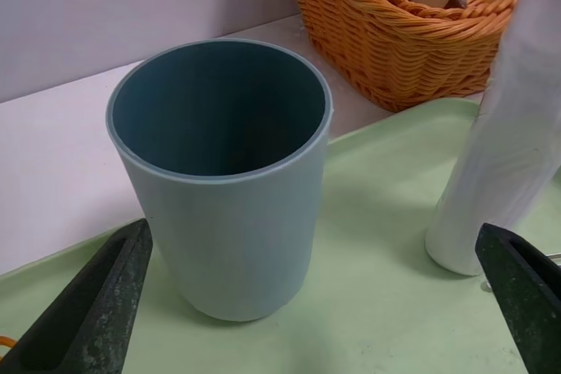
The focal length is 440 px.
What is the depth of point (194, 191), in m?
0.125
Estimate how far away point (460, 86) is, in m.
0.299
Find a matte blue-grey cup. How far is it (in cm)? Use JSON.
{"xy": [231, 204], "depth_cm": 12.9}
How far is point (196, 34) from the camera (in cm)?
35.5
